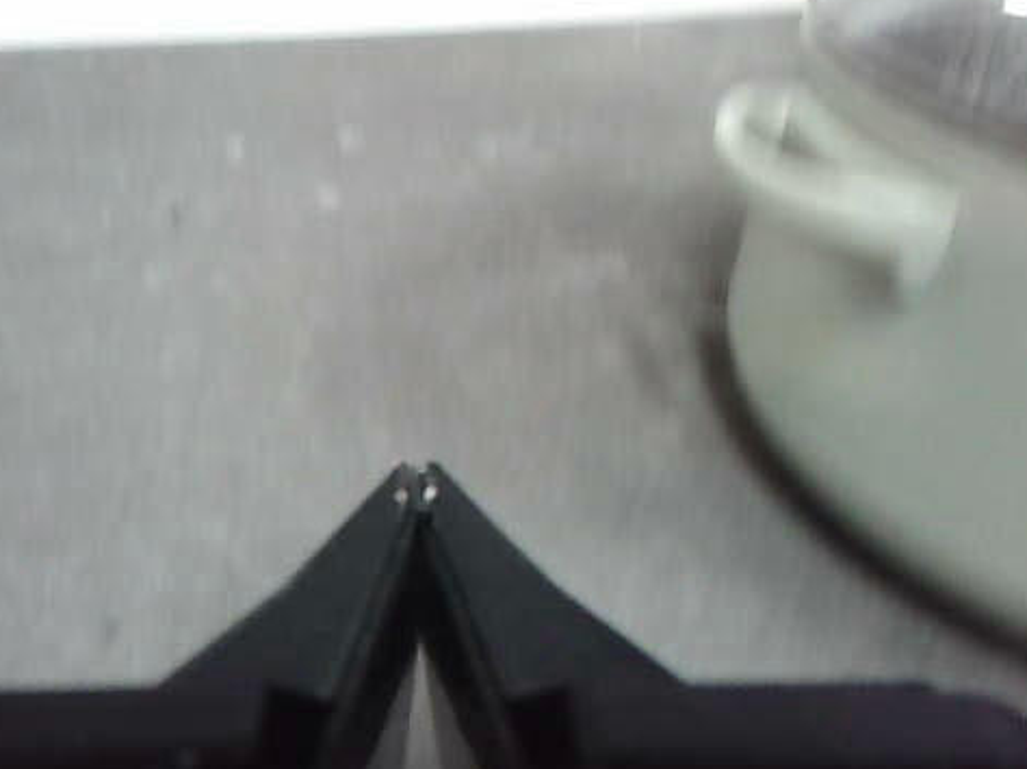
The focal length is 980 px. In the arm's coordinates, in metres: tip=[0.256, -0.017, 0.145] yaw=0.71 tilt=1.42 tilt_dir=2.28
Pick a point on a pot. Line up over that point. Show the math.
Pot: pixel (913, 280)
Where the gripper would land: below the picture
Offset right in the picture ≈ 0.120 m
Offset up in the picture ≈ 0.107 m
Picture right, in the arm's axes = (cos(yaw), sin(yaw)) = (cos(0.71), sin(0.71)) = (0.758, 0.652)
Picture up, in the arm's axes = (-sin(yaw), cos(yaw)) = (-0.652, 0.758)
Move = offset right × picture right + offset up × picture up = 0.120 × (0.758, 0.652) + 0.107 × (-0.652, 0.758) = (0.021, 0.159) m
New position = tip + move = (0.256, -0.017) + (0.021, 0.159) = (0.277, 0.142) m
Length of the move = √(0.021² + 0.159²) = 0.160 m
Lined up before moving (within 0.02 m)? 0.160 ≥ 0.02, so no
